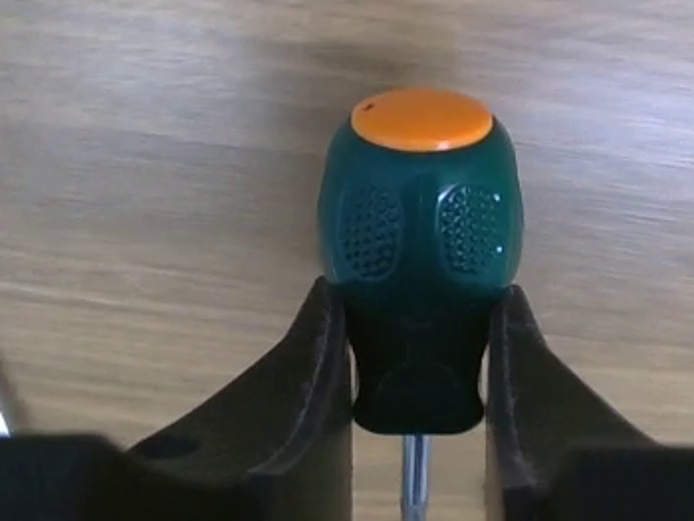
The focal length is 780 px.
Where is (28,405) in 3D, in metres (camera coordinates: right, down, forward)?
(-0.072, 0.033, 0.193)

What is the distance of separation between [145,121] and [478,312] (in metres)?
0.075

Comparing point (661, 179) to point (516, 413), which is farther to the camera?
point (661, 179)

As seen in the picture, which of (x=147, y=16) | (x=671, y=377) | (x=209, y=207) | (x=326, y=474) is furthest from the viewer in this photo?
(x=671, y=377)

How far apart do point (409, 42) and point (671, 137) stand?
0.192 ft

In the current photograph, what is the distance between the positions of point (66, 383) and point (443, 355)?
0.332 feet

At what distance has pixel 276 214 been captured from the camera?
165 millimetres

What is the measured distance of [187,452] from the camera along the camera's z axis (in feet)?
0.248

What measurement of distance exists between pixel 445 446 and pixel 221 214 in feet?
0.275

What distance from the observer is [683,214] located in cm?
16.3

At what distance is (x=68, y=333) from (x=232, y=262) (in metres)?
0.041

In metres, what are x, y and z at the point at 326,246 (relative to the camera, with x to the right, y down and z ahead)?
(-0.003, -0.002, 0.131)

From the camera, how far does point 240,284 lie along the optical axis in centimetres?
17.4

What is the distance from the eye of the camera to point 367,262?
12.4 centimetres

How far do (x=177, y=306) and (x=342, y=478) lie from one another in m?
0.076

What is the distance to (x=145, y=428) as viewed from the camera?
196mm

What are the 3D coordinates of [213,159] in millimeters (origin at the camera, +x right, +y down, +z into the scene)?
(-26, -20, 158)

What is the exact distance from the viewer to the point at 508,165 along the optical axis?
0.125 metres

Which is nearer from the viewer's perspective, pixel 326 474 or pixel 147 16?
pixel 326 474

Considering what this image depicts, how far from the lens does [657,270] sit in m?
0.171

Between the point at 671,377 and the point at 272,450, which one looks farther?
the point at 671,377

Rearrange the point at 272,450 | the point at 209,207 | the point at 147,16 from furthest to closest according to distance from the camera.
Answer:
the point at 209,207
the point at 147,16
the point at 272,450

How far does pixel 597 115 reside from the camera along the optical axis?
0.151m
